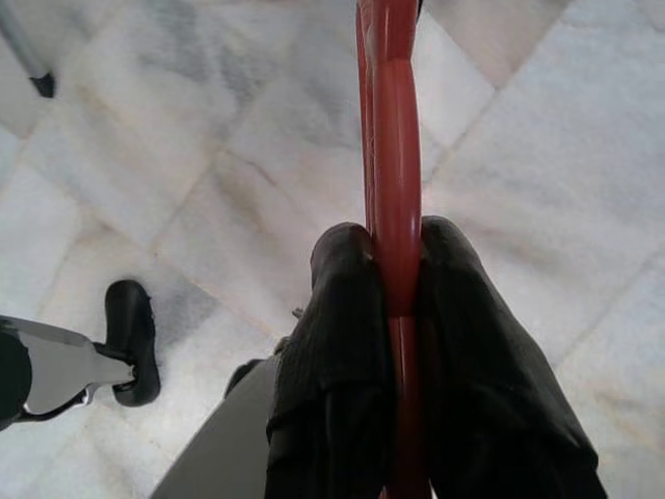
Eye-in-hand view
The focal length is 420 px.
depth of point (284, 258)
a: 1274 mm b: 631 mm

b: 631 mm

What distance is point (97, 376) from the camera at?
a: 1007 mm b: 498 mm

b: 498 mm

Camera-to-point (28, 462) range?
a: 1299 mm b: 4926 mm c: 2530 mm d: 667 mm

d: 667 mm

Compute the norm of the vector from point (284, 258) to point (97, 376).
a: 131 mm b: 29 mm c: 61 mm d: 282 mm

d: 282 mm

